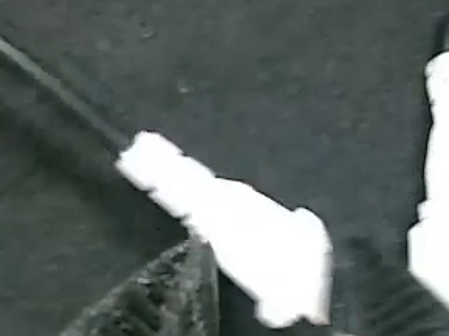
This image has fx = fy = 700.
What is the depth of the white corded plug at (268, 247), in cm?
12.8
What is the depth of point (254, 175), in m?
0.138
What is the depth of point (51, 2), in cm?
12.7
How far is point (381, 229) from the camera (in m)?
0.148
